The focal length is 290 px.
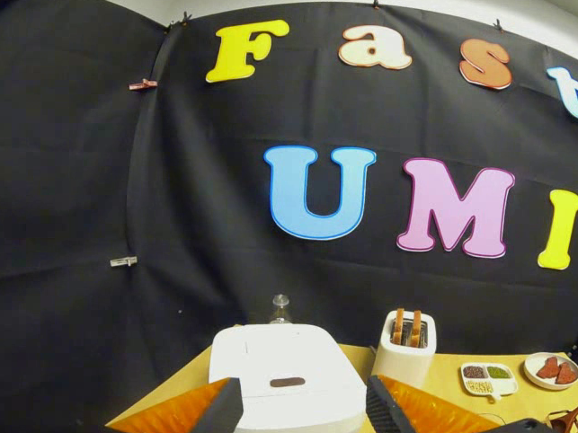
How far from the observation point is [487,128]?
67.0cm

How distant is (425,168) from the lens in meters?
0.737

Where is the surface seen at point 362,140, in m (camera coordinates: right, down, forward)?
(0.208, -0.253, 0.787)

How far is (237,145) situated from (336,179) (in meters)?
0.331

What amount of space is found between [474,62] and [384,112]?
1.357 ft

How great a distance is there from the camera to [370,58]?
2.490 feet

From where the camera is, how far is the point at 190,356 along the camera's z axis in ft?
2.935

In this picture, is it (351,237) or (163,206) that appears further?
(163,206)

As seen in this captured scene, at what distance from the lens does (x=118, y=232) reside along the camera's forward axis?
0.858 m

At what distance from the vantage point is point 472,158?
2.273 feet

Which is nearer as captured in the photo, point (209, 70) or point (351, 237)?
point (351, 237)

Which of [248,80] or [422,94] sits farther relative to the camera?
[248,80]

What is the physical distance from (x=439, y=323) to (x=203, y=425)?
828 millimetres

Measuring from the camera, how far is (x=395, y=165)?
76.5 cm

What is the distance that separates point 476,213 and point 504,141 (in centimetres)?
27.7

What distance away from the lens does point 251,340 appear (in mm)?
484

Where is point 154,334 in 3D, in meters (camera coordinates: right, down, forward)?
(-0.489, 0.459, 0.862)

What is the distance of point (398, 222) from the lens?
76.0cm

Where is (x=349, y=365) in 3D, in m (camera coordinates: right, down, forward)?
(0.096, 0.268, 0.394)

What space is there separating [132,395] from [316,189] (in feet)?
3.599

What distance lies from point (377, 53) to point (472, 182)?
543mm
